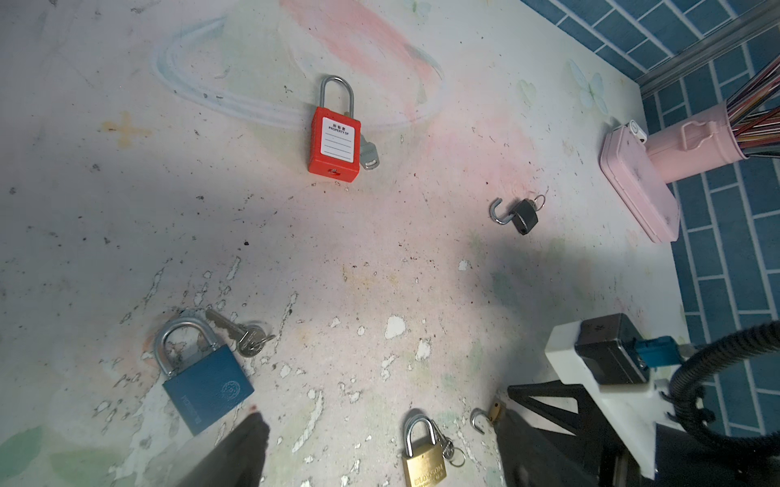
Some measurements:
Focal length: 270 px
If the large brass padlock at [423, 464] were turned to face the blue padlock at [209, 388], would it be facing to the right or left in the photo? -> Left
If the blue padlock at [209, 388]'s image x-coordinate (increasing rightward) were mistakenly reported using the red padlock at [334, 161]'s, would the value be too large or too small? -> Too large
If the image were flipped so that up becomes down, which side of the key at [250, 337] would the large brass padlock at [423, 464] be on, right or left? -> Right
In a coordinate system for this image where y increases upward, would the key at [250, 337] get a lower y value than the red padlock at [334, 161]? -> Yes
